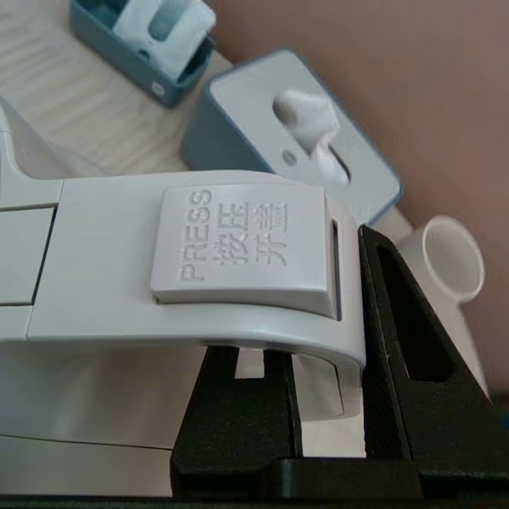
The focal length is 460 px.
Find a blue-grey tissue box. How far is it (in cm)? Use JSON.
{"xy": [237, 138], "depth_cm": 34.6}
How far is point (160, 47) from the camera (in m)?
0.40
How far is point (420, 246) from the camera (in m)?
0.39
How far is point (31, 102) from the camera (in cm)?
36.9
